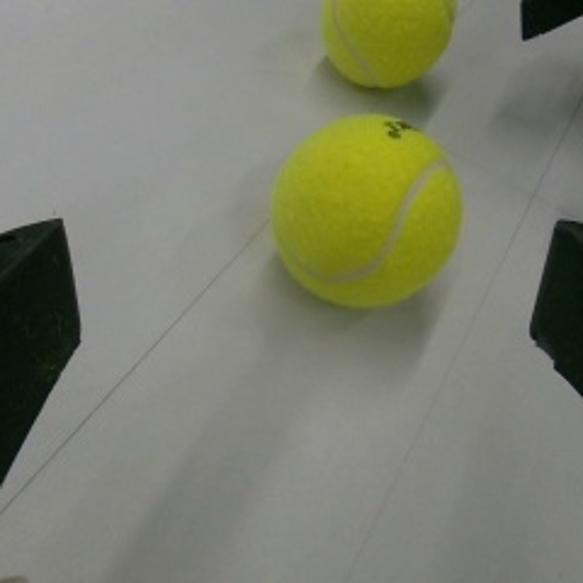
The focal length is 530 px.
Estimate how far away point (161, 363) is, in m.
0.178
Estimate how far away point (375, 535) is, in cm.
15.7
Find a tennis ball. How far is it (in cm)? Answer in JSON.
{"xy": [368, 190], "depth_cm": 15.6}
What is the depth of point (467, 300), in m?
0.214
